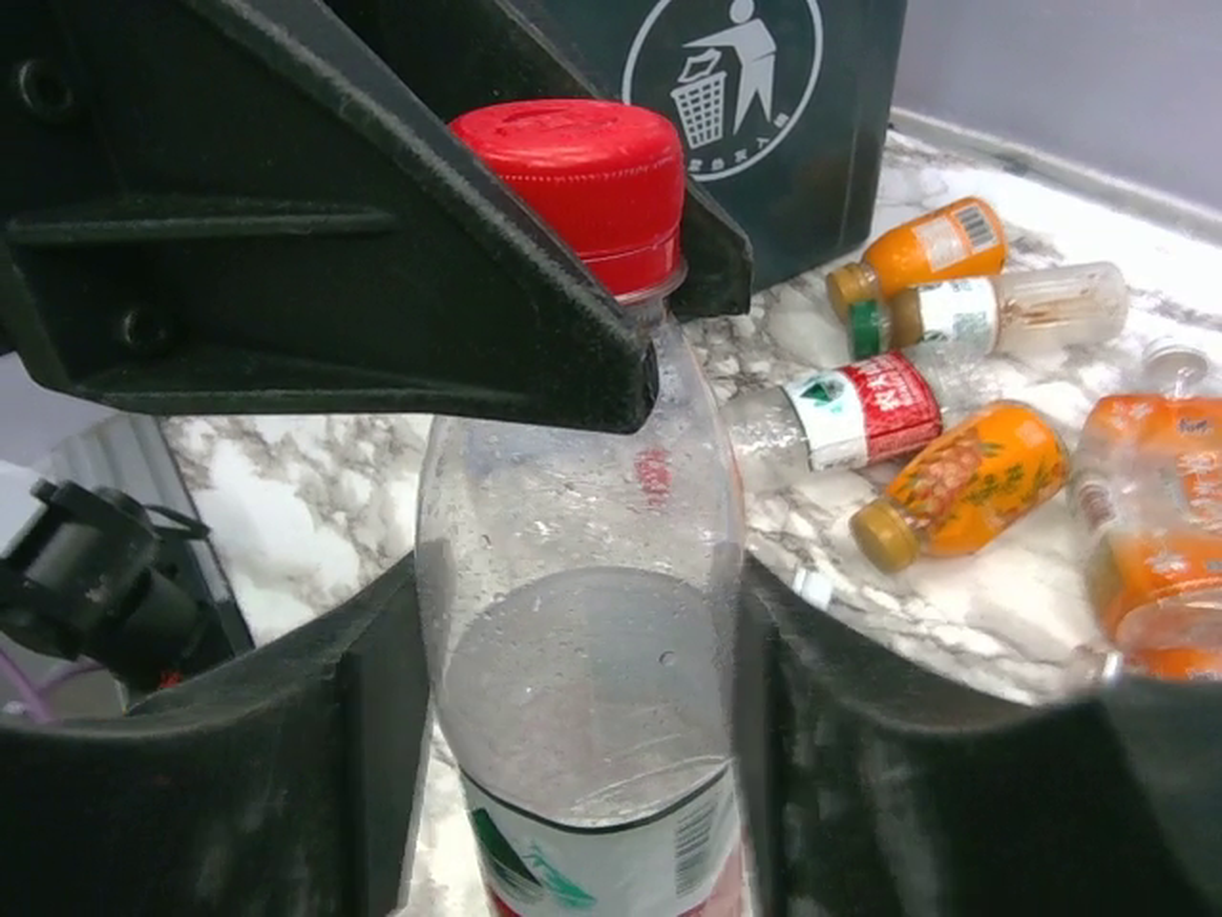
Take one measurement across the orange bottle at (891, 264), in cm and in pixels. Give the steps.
Real size ≈ 12.4 cm
Opposite edges: (827, 285), (1003, 228)
Apparent size = √((1003 - 827)² + (285 - 228)²) = 185 px
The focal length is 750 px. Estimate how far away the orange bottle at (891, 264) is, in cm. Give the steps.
Distance from the camera = focal length · real size / apparent size = 750 · 12.4 / 185 = 50.3 cm
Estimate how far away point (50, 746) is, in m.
0.043
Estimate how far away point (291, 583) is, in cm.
52.5
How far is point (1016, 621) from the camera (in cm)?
40.4
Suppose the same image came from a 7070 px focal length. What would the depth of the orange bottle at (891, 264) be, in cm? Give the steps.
Distance from the camera = focal length · real size / apparent size = 7070 · 12.4 / 185 = 473.9 cm
